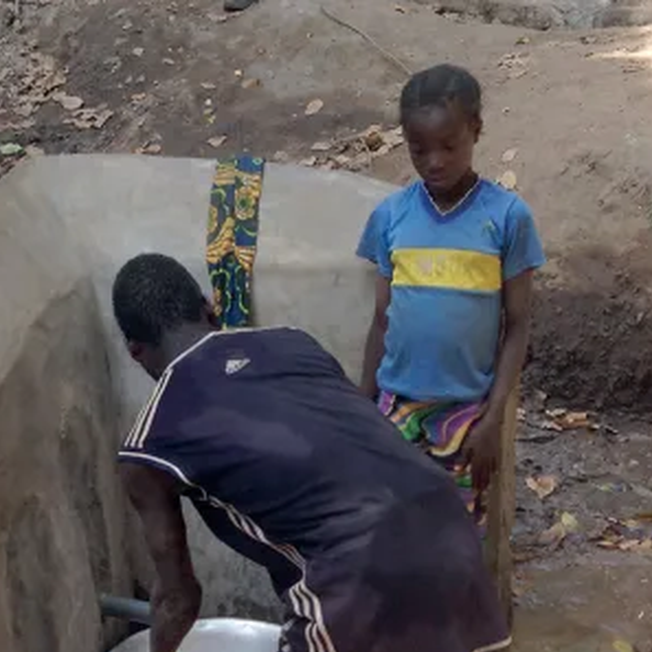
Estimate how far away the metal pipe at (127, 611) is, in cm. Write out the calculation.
Endpoints: (99, 603), (150, 614)
Actual size ≈ 14.5 cm
Size in the image = √((150 - 99)² + (614 - 603)²) = 52 px
Focal length ≈ 1150 px
Depth = focal length × actual size / size in the image = 1150 × 14.5 / 52 = 320.7 cm
